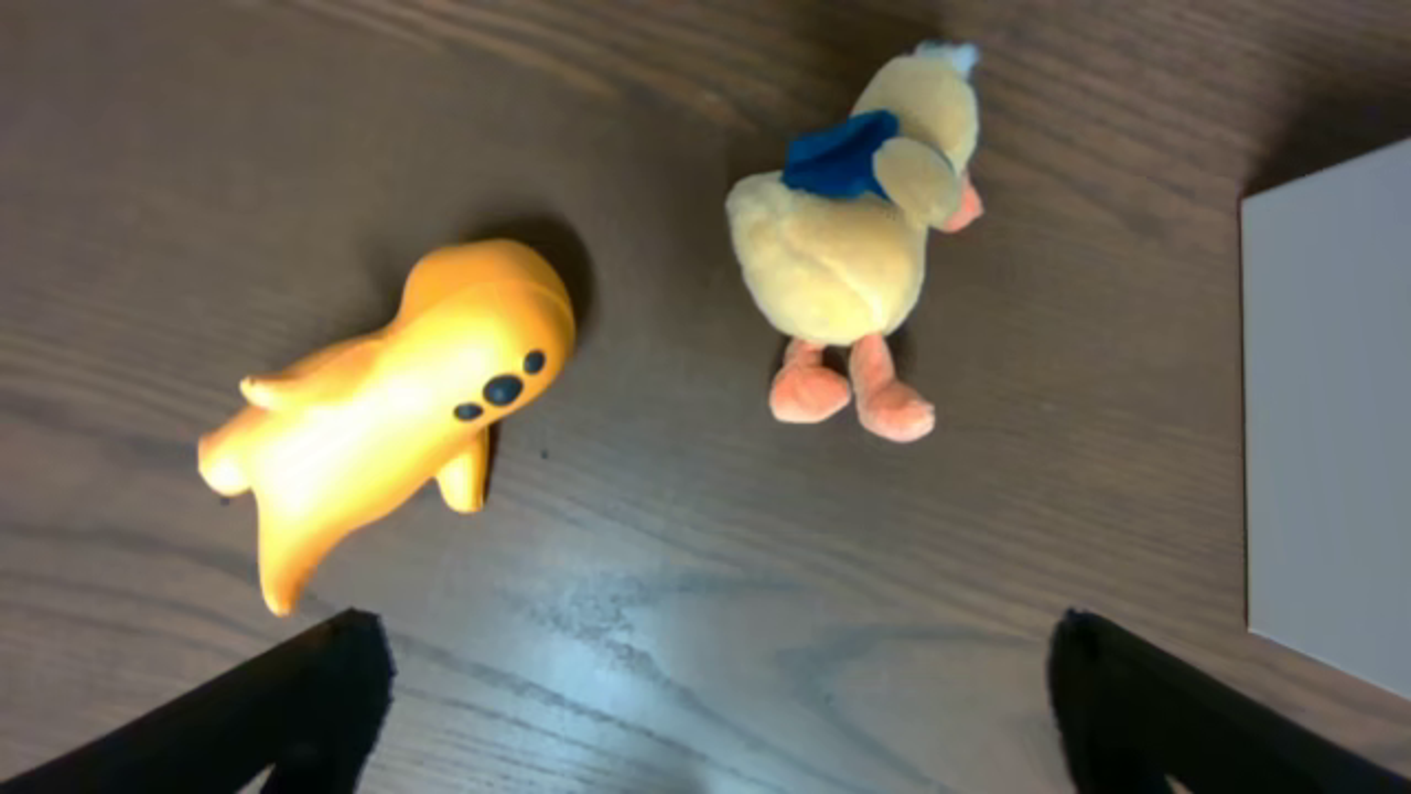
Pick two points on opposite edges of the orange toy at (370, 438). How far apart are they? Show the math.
Real size ≈ 12.7 cm
Edges: (259, 513), (568, 305)
Size in the image = √((568 − 259)² + (513 − 305)²) = 372 px
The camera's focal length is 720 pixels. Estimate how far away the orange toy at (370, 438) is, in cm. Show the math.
Depth = focal length × real size ÷ size in the image = 720 × 12.7 ÷ 372 = 24.6 cm
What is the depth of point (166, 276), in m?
0.300
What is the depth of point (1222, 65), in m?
0.304
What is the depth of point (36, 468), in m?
0.300
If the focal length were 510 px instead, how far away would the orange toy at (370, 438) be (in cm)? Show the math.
Depth = focal length × real size ÷ size in the image = 510 × 12.7 ÷ 372 = 17.4 cm
